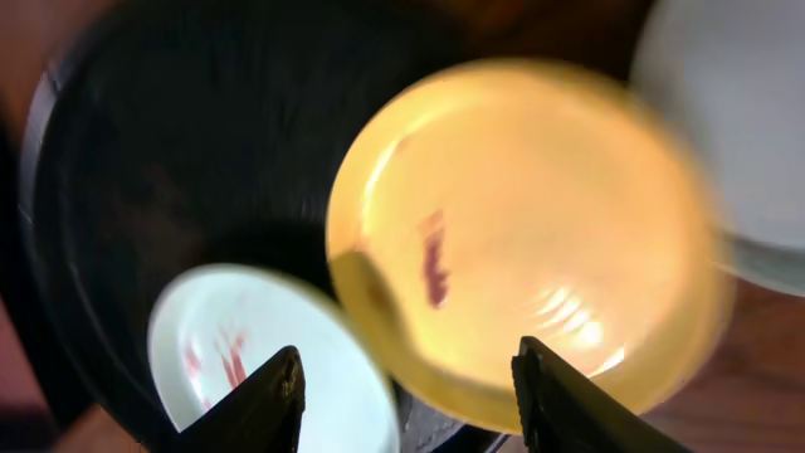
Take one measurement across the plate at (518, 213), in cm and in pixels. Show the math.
Real size ≈ 18.1 cm
Opposite edges: (332, 272), (709, 213)
Apparent size = √((709 - 332)² + (272 - 213)²) = 382 px
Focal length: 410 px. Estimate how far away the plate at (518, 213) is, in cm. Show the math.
Distance from the camera = focal length · real size / apparent size = 410 · 18.1 / 382 = 19.4 cm
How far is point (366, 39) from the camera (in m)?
0.214
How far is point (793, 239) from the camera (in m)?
0.196
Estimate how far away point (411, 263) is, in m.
0.233
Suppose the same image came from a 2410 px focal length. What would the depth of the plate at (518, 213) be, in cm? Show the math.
Distance from the camera = focal length · real size / apparent size = 2410 · 18.1 / 382 = 114.2 cm
